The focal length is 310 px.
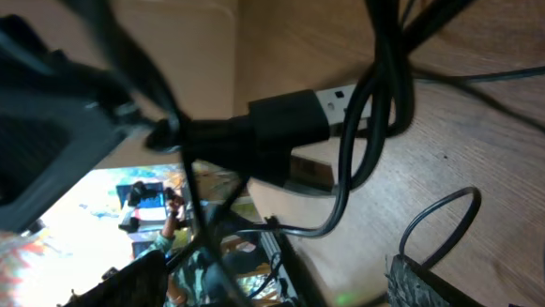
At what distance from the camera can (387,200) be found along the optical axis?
28.3cm

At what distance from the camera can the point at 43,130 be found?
86 millimetres

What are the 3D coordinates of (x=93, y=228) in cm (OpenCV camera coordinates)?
(-145.6, 61.1, 249.5)

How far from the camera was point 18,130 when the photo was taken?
0.09 meters

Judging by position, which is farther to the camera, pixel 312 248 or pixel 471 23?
pixel 312 248

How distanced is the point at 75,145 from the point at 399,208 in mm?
256

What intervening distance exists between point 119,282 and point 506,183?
8.33 inches

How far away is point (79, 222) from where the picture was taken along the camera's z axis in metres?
2.45

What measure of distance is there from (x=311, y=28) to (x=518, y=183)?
300 millimetres

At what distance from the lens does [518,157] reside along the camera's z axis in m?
0.17

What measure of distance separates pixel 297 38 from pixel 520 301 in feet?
1.25

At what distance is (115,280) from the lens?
72mm

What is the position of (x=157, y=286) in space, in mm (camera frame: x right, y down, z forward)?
(-33, 38, 87)

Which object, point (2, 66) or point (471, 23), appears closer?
point (2, 66)

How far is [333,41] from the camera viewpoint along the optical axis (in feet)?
1.15

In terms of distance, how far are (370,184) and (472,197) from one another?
0.11 metres

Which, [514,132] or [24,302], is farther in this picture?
[24,302]

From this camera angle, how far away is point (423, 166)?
0.791 feet

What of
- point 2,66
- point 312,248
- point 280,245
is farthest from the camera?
point 280,245

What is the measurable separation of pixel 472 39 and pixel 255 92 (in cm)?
47.8

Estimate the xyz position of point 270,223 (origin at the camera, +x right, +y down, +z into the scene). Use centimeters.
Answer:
(-0.3, 13.3, 57.7)

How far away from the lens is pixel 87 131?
84mm

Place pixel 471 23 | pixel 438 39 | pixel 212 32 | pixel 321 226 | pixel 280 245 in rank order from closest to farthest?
pixel 471 23 < pixel 438 39 < pixel 321 226 < pixel 280 245 < pixel 212 32
